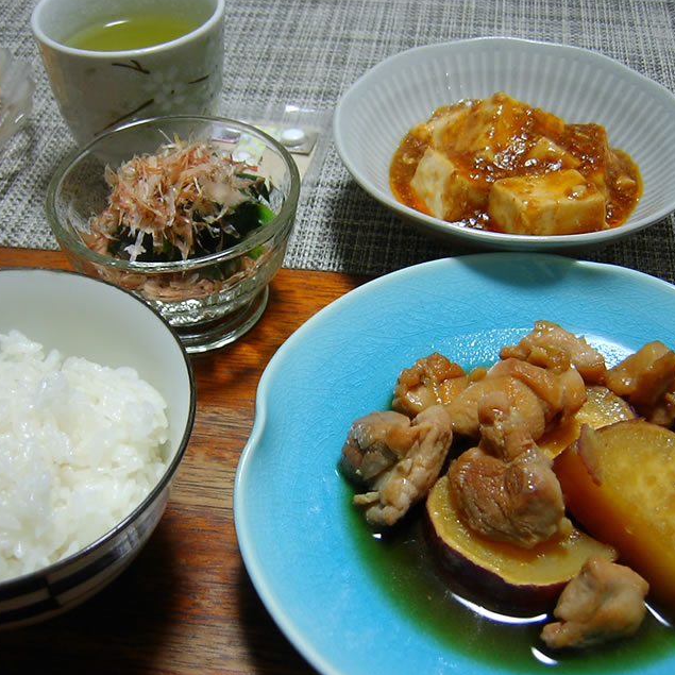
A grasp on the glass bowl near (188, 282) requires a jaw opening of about ninety millimetres.
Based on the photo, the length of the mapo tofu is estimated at one hundred five millimetres.
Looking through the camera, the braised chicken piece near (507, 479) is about two hundred eighty-eight millimetres away.
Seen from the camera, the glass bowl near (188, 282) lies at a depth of three hundred forty-five millimetres.
